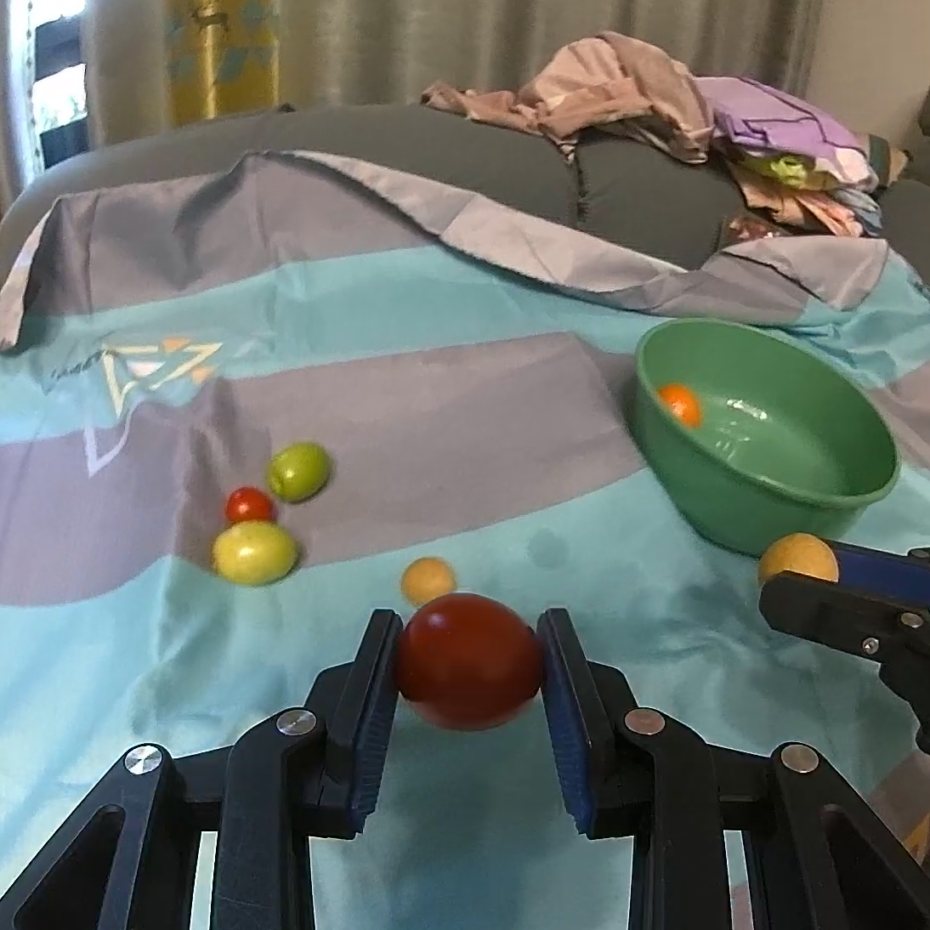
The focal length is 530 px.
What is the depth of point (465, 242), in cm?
53.7
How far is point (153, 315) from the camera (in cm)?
47.6
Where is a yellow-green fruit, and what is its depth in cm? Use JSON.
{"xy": [800, 552], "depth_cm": 13.7}
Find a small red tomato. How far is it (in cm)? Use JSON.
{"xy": [469, 663], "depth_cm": 10.1}
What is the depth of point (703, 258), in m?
0.643
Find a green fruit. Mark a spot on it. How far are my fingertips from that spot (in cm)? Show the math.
Where the fingertips would meet: at (474, 625), depth: about 13.1 cm
Green fruit: at (299, 471), depth: about 29.9 cm
Forward = object depth - fingertip depth = 29.9 - 13.1 = 16.8 cm
Right of the fingertips: about -10.4 cm
Down from the fingertips: about -4.5 cm
Total distance = sqrt(forward^2 + right^2 + down^2) = sqrt(16.8^2 + (-10.4)^2 + (-4.5)^2) = 20.3 cm
